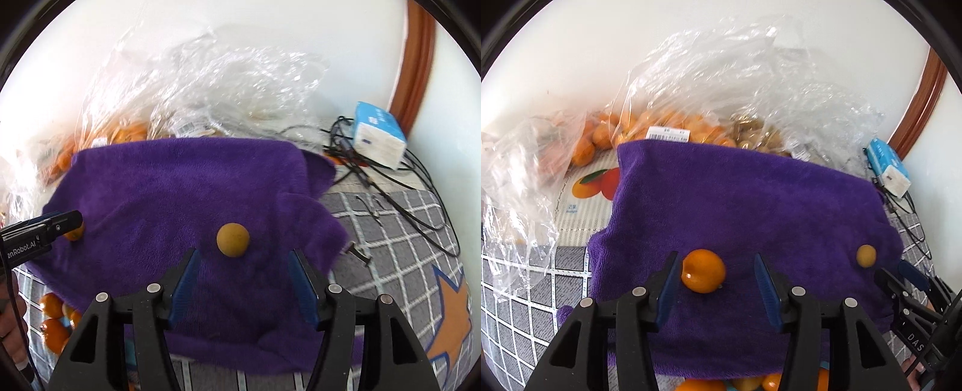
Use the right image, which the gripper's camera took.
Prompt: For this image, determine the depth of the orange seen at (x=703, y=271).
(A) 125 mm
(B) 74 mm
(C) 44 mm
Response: (A) 125 mm

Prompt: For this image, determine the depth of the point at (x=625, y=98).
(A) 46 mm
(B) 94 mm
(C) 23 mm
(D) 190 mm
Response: (D) 190 mm

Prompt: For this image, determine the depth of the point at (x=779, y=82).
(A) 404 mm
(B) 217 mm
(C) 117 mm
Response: (B) 217 mm

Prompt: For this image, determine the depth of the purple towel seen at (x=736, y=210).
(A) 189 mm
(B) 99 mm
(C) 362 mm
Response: (A) 189 mm

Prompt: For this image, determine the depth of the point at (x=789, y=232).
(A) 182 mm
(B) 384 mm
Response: (A) 182 mm

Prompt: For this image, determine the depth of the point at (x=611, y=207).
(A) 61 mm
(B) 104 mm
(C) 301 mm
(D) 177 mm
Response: (D) 177 mm

